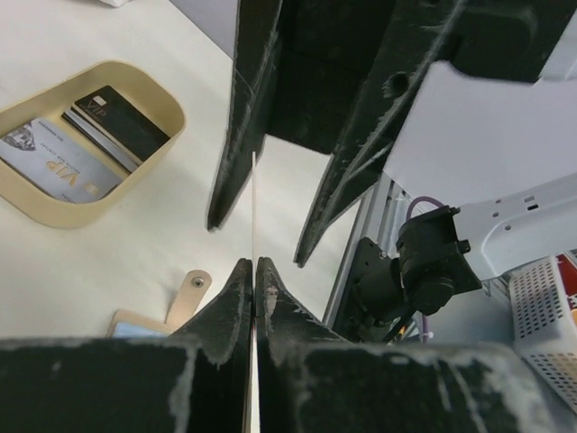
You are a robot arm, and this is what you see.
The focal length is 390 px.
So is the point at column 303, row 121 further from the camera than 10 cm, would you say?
Yes.
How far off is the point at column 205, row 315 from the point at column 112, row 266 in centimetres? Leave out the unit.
25.3
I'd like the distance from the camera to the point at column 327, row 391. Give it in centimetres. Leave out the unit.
3.1
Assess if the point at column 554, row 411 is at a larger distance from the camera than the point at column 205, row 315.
Yes.
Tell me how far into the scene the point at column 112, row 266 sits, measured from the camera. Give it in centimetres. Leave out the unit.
30.8
